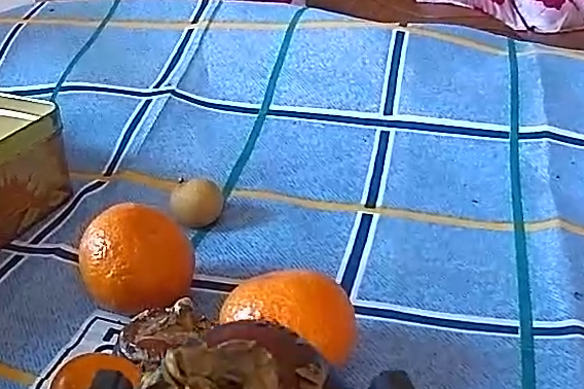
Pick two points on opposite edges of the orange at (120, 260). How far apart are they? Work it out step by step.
True size ≈ 4.6 cm
Edges: (79, 271), (189, 243)
Size in pixels = √((189 - 79)² + (271 - 243)²) = 114 px
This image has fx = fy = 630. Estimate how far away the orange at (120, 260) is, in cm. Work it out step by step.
Distance from the camera = focal length · true size / size in pixels = 630 · 4.6 / 114 = 25.4 cm
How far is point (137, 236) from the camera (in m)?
0.243
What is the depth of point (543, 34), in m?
2.212
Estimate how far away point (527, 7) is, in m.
2.239
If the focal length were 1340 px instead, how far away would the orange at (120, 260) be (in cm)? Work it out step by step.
Distance from the camera = focal length · true size / size in pixels = 1340 · 4.6 / 114 = 54.1 cm
